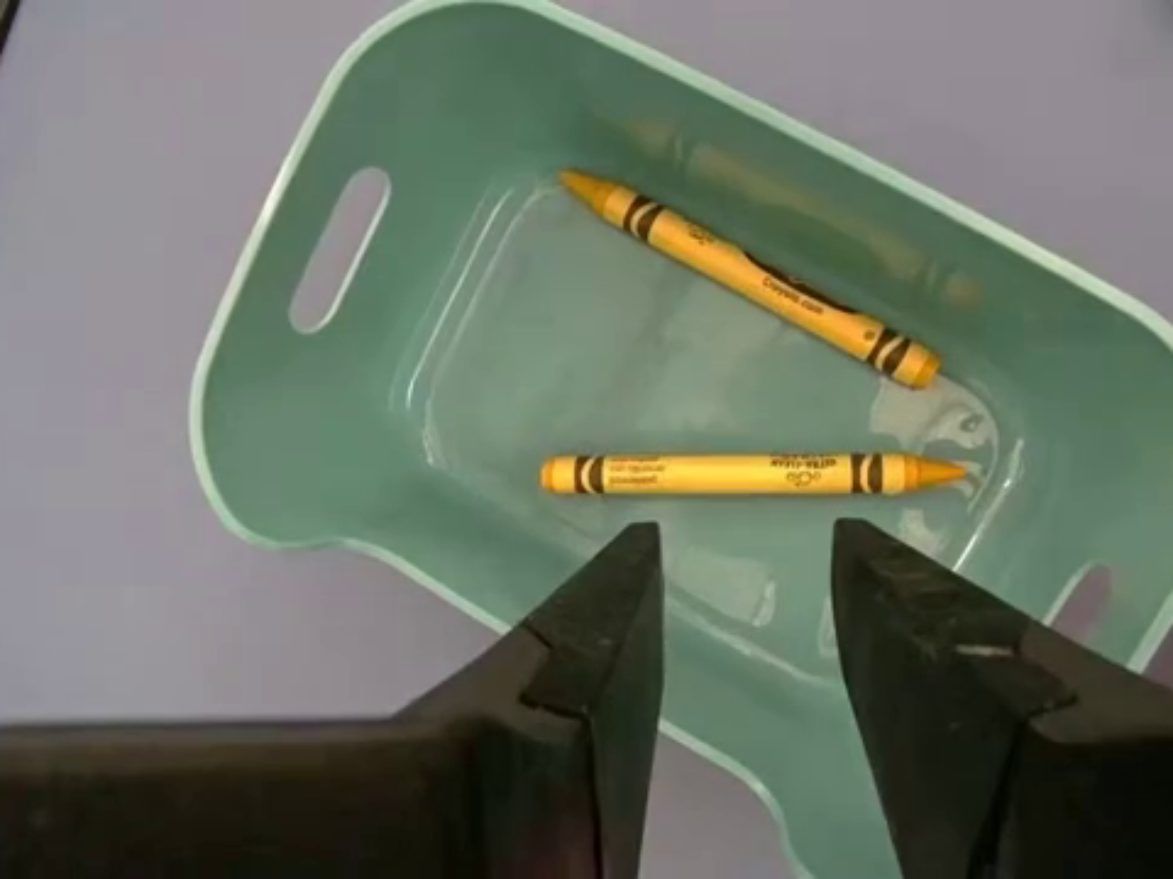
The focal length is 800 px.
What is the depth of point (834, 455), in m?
0.174
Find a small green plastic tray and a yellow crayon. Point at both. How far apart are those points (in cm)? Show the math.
Small green plastic tray: at (521, 343), depth ≈ 18.9 cm
Yellow crayon: at (858, 333), depth ≈ 17.0 cm
Gap across the image ≈ 7.5 cm
Depth gap = 18.9 - 17.0 = 1.9 cm
Straight-line distance = √(gap across the image² + depth gap²) = √(7.5² + 1.9²) = 7.7 cm
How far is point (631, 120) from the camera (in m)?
0.154
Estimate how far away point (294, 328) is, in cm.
14.8
